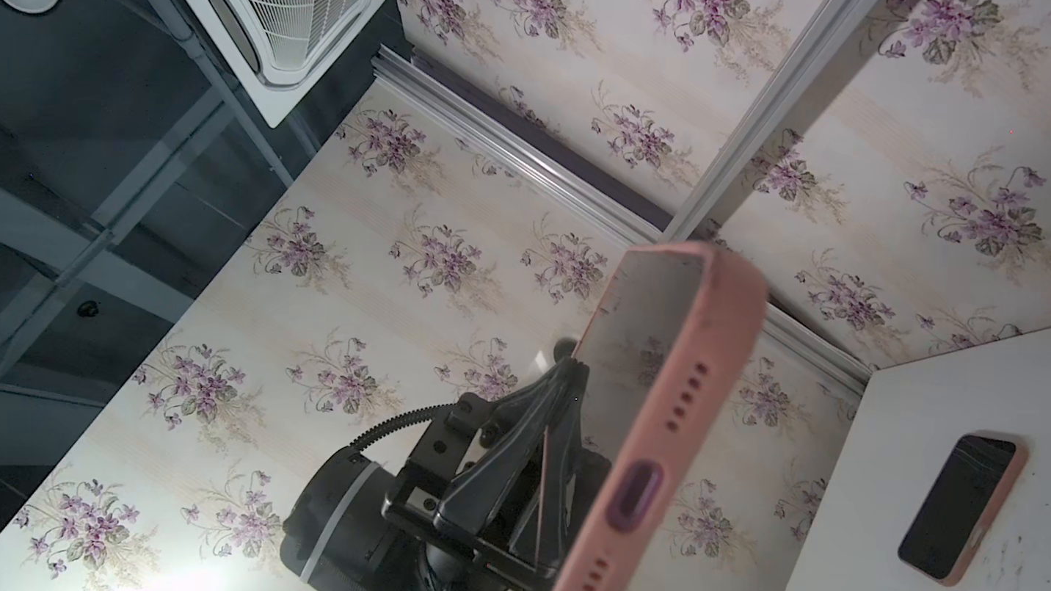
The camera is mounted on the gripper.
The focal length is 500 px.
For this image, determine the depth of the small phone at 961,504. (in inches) 19.7 in.
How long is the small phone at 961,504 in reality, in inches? 5.8 in.
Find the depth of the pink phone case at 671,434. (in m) 0.077 m.
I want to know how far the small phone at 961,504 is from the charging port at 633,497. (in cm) 59.3 cm.
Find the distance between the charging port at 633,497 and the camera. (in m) 0.077 m.
